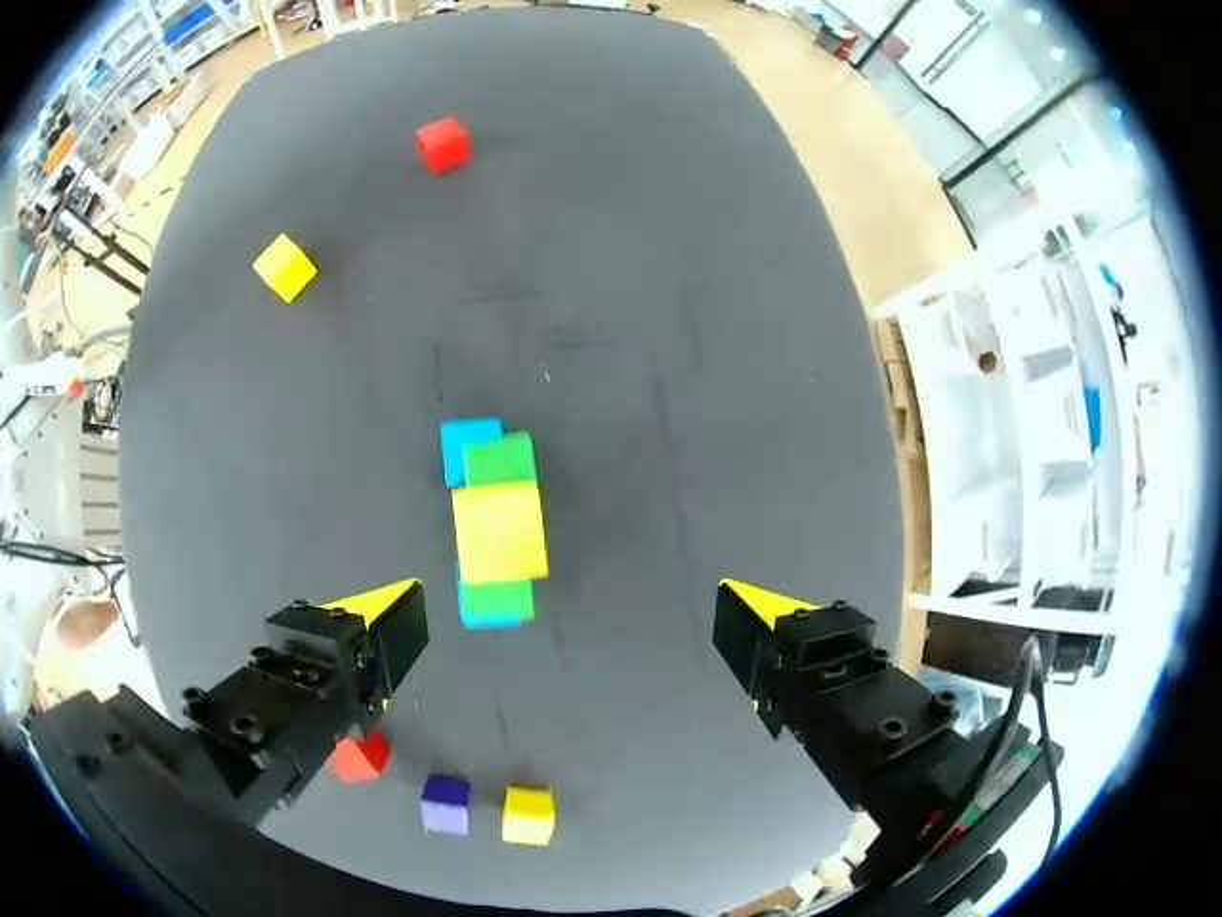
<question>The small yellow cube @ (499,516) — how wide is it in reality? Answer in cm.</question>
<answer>3.0 cm.</answer>
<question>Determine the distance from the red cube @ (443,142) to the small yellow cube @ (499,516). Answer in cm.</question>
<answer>26.3 cm.</answer>
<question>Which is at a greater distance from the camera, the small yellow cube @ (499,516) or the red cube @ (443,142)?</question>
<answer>The red cube.</answer>
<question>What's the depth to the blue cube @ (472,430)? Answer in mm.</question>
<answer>193 mm.</answer>
